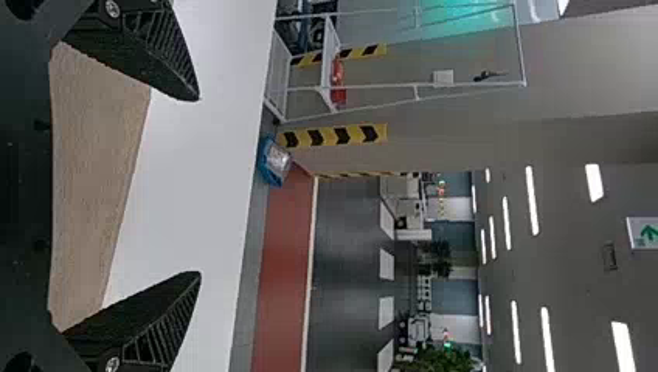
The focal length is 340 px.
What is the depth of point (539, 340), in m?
5.604
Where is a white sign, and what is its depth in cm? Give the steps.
Position in the image: (643, 225)
Opposite edges: (642, 217), (642, 248)
Span in pixels = 248 − 217 = 31 px
Real span ≈ 22.1 cm
Depth = focal length × real span / span in pixels = 340 × 22.1 / 31 = 242.4 cm
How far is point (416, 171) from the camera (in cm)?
275.2
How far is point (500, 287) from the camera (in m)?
9.149
